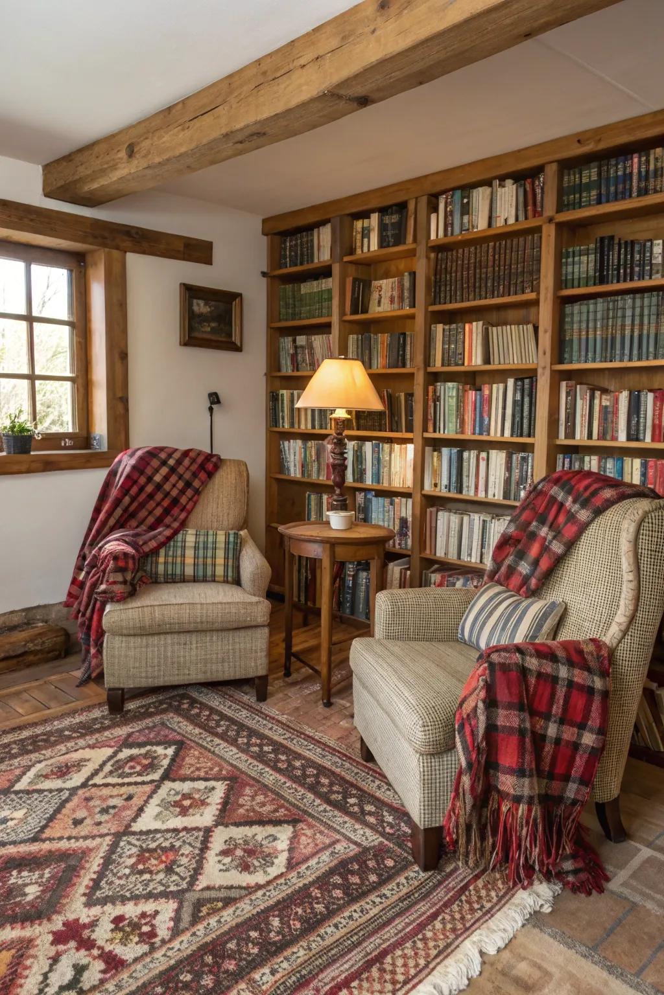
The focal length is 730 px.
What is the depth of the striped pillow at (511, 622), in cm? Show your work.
Edges: (462, 617), (561, 617)
Real size ≈ 30.1 cm
Size in pixels = 561 − 462 = 99 px
Depth = focal length × real size / size in pixels = 730 × 30.1 / 99 = 221.9 cm
